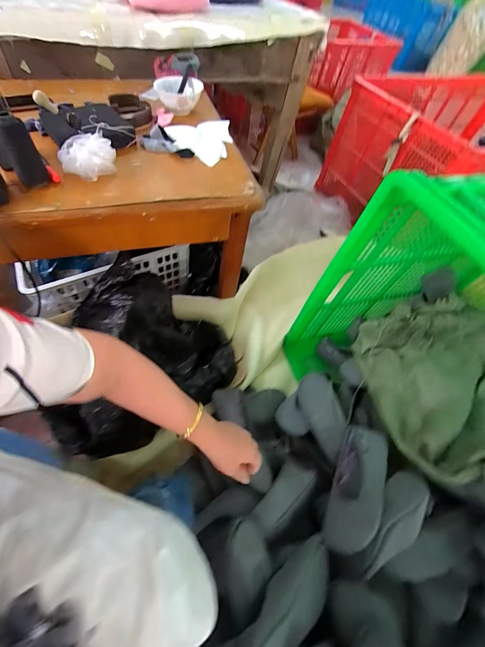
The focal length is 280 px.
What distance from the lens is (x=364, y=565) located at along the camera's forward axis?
0.62 meters

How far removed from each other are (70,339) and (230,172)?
44.3 cm

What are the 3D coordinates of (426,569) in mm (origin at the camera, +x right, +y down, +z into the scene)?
(357, 475, 666)

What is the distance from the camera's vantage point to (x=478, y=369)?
2.636 ft

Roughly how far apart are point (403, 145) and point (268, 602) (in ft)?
4.50

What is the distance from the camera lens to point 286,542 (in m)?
0.64

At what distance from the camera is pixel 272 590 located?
541 millimetres

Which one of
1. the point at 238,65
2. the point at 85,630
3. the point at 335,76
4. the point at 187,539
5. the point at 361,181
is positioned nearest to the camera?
the point at 85,630

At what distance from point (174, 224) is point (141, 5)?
71.8cm

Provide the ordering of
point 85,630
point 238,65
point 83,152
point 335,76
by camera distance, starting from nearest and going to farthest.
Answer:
point 85,630
point 83,152
point 238,65
point 335,76

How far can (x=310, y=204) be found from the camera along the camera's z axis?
1.17m

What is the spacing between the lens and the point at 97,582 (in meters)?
0.32

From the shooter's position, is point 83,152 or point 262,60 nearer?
point 83,152

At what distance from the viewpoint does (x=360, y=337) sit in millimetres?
858

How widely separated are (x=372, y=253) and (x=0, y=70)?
114.7cm

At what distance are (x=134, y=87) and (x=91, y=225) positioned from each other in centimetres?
64.0

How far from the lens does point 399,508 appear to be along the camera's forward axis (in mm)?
617

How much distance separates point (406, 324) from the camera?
0.84 m

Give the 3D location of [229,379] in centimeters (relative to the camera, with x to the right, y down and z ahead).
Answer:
(-4.2, 13.6, 77.0)

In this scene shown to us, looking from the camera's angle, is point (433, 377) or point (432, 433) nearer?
point (432, 433)

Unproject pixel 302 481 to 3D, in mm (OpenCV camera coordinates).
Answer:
(124, 335, 682)

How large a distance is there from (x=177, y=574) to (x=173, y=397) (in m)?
0.19

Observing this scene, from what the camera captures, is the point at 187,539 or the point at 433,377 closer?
the point at 187,539
